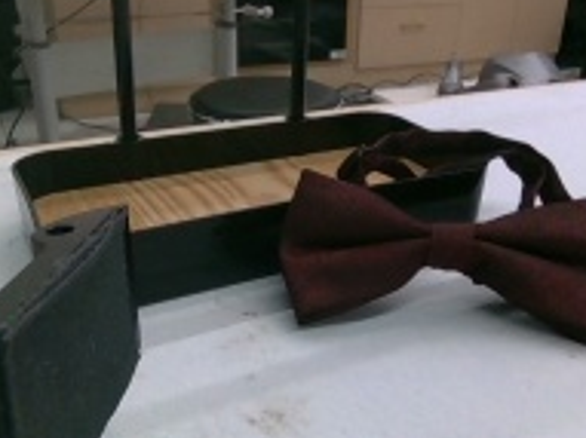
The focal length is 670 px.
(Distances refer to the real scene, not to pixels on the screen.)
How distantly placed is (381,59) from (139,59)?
1.473 m

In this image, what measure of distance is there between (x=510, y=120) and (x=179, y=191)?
0.267 metres

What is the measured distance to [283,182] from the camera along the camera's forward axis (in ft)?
1.085

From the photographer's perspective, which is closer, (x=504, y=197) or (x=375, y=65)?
(x=504, y=197)

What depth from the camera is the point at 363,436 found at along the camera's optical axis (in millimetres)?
187

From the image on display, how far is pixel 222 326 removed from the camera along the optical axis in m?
0.234

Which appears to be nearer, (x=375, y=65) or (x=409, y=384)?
(x=409, y=384)

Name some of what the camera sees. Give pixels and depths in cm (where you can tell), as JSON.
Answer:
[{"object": "plain dark maroon bow tie", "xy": [440, 249]}, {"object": "black tray", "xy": [53, 173], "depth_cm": 30.7}]

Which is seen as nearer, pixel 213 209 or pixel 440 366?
pixel 440 366

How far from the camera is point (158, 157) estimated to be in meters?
0.328

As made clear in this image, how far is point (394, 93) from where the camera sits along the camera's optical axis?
9.786ft

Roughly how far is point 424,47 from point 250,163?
3004 millimetres

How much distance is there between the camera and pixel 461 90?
2.642 meters

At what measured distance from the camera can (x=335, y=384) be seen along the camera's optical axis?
8.13 inches

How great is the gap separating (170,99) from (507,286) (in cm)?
241.1

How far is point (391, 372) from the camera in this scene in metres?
0.213

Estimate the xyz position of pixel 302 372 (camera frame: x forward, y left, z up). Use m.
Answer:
(0.212, -0.003, -0.049)

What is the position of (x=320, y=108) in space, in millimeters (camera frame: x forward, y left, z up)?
(1300, -55, 216)
